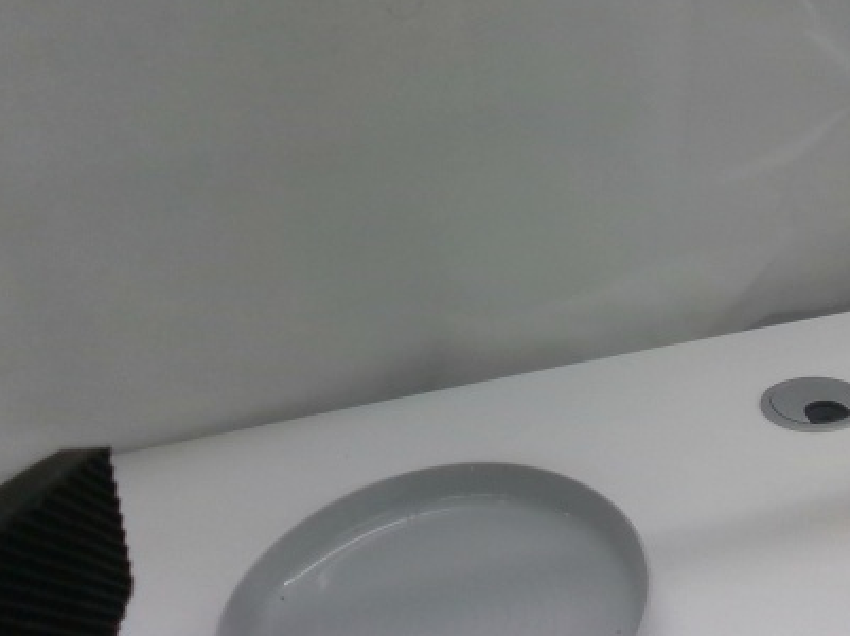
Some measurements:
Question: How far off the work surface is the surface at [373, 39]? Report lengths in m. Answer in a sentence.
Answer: Measured up from the work surface, the surface at [373, 39] is at 0.227 m.

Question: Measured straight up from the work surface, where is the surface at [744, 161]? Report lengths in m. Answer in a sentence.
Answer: The surface at [744, 161] is 0.112 m above the work surface.

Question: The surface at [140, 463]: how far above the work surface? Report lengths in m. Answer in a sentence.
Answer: Relative to the work surface, the height of the surface at [140, 463] is 0.000 m.

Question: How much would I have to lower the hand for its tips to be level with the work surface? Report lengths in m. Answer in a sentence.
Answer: To bring its tips level with the work surface, the hand must descend 0.210 m.

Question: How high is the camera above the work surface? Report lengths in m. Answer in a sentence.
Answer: The camera is 0.279 m above the work surface.

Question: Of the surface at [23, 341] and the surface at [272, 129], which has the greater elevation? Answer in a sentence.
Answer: Of the surface at [23, 341] and the surface at [272, 129], the surface at [272, 129] is higher.

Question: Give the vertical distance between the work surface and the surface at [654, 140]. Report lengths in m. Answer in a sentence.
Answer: Measured up from the work surface, the surface at [654, 140] is at 0.137 m.

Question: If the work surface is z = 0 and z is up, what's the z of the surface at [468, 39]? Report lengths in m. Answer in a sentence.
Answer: Measured up from the work surface, the surface at [468, 39] is at 0.219 m.

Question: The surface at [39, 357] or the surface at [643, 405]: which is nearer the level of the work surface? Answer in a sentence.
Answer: The one that's lower is the surface at [643, 405].

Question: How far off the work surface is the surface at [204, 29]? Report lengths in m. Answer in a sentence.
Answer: Measured up from the work surface, the surface at [204, 29] is at 0.247 m.

